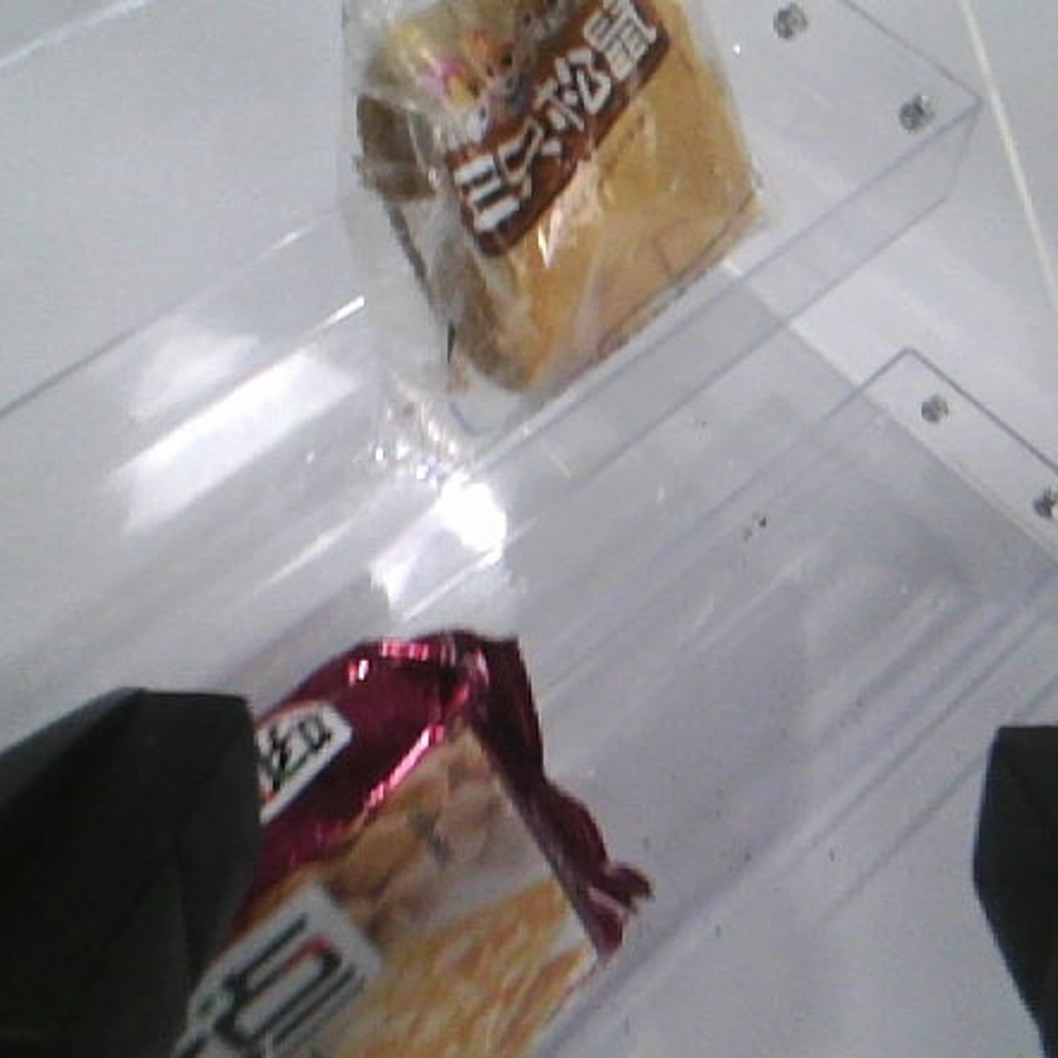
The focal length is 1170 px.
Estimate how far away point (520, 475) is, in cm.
38.0
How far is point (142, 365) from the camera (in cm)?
40.1
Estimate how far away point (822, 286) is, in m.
0.417
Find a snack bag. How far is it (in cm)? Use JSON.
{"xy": [554, 156], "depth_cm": 21.6}
